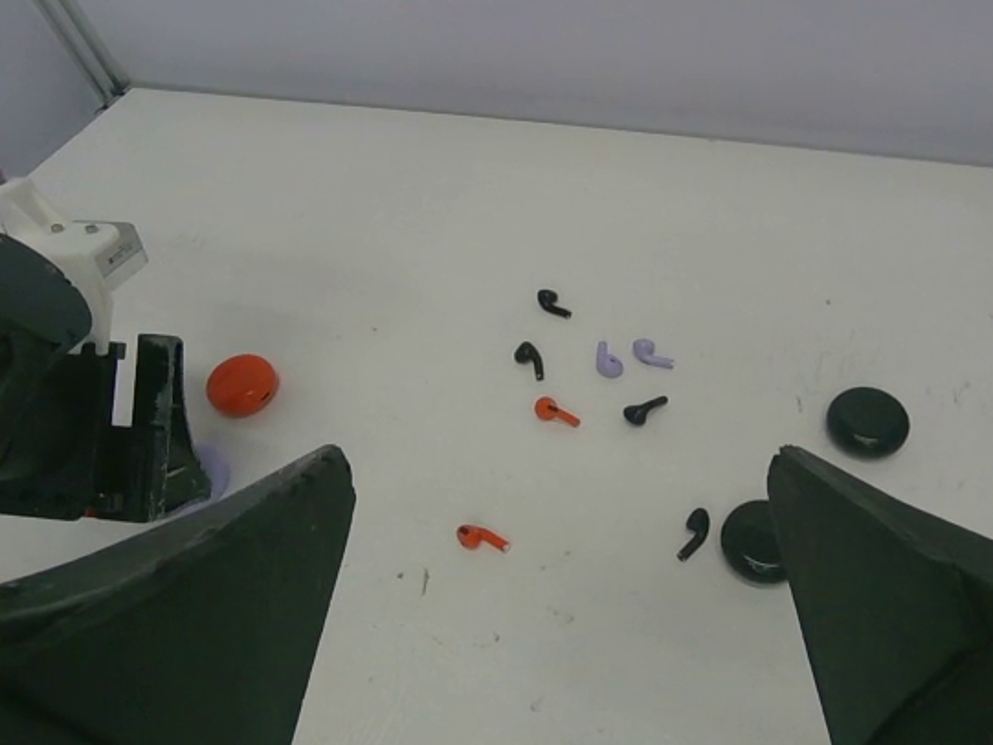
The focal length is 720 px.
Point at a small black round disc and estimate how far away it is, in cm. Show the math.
Position in the image: (865, 417)
Opposite edges: (826, 422), (909, 422)
Size in pixels = 909 - 826 = 83 px
Real size ≈ 4.8 cm
Distance from the camera = focal length · real size / size in pixels = 720 · 4.8 / 83 = 41.6 cm
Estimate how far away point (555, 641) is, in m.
0.394
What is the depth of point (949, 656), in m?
0.081
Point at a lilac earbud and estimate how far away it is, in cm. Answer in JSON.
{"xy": [645, 347], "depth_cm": 50.9}
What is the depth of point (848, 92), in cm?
60.9
